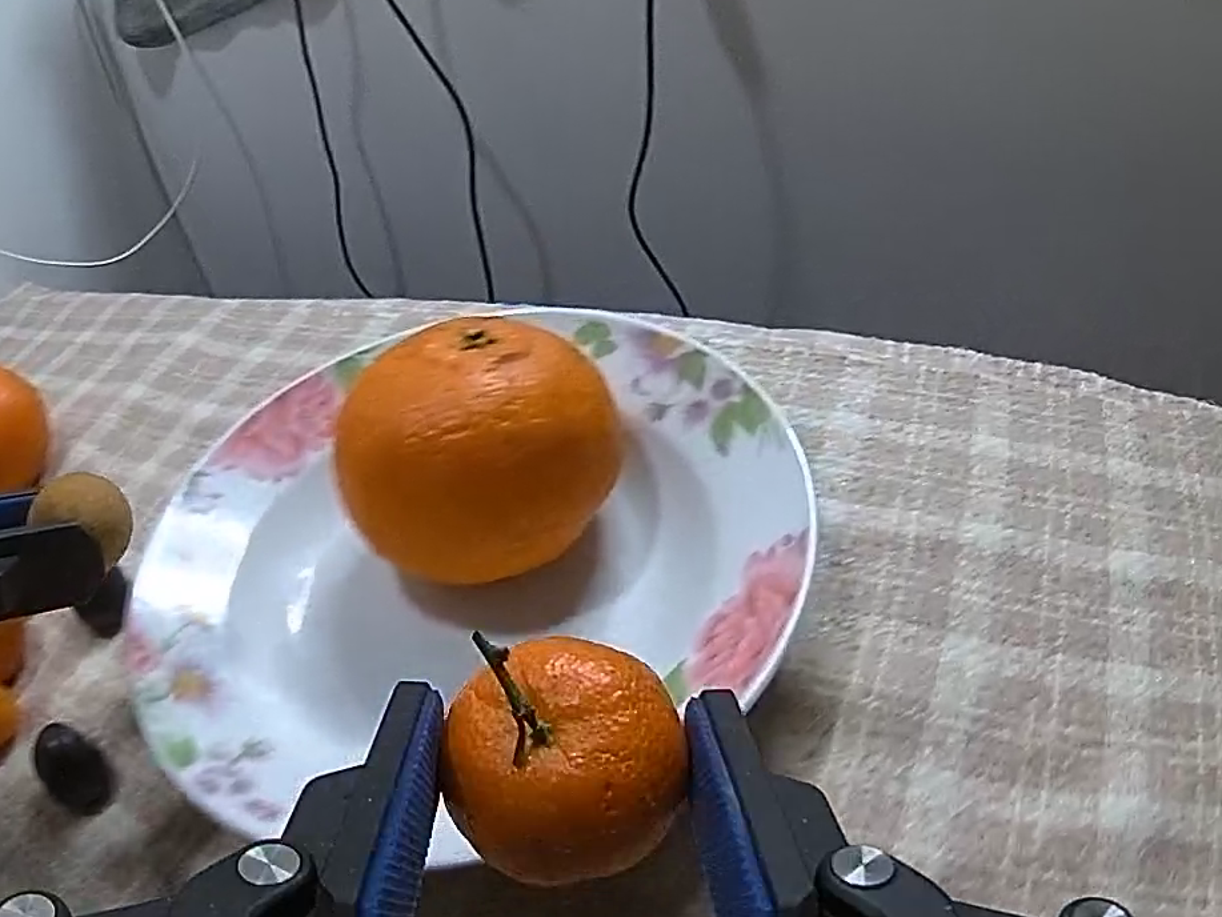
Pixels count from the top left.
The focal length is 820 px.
From the camera's view, to reach the tangerine at (x=479, y=439), which way must the flowered plate at (x=271, y=637) travel horizontally?
Right
Is the tangerine at (x=479, y=439) broader than 5cm? Reply YES or NO.
YES
To head to the tangerine at (x=479, y=439), should the flowered plate at (x=271, y=637) move down or up in the image?
Up
